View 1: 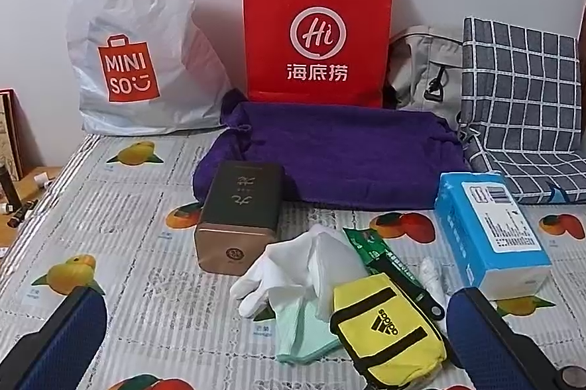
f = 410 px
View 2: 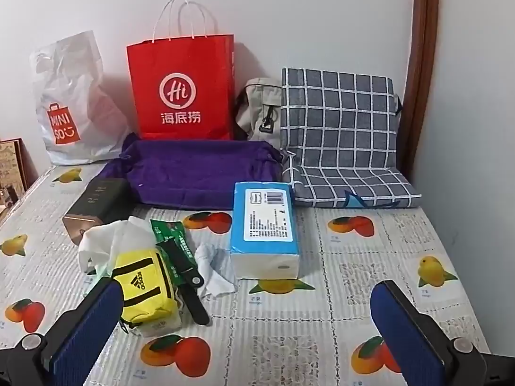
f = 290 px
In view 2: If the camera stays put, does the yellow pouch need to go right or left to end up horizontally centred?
Right
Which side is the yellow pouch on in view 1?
Right
